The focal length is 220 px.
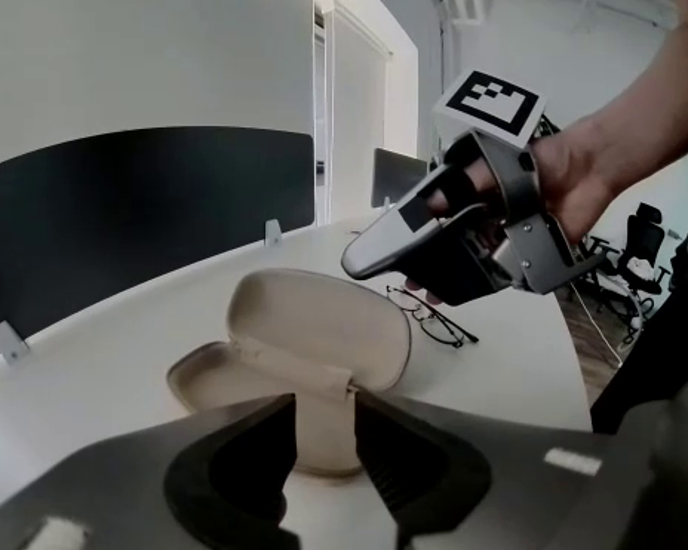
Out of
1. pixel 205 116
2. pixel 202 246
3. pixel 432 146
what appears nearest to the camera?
pixel 202 246

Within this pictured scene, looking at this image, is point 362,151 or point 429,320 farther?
point 362,151

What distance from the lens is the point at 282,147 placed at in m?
0.471

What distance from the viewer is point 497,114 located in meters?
0.108

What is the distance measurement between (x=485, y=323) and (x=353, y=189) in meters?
1.103

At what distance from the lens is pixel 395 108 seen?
4.411ft

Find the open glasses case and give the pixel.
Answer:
(301, 334)

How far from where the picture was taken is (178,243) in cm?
33.5

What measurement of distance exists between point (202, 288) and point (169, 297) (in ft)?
0.180

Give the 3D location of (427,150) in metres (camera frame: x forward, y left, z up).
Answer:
(1.733, -0.718, 1.062)

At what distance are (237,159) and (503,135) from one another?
43.7cm

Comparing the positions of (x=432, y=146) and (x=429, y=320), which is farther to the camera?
(x=432, y=146)

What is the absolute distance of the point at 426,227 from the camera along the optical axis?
141 mm

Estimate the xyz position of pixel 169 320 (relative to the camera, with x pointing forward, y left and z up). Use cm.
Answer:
(24.3, 23.1, -5.9)

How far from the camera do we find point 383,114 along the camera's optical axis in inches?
52.45

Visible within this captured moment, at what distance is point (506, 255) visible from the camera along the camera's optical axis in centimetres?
13.2

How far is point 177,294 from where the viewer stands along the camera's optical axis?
302 mm

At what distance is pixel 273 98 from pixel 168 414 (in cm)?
85.5
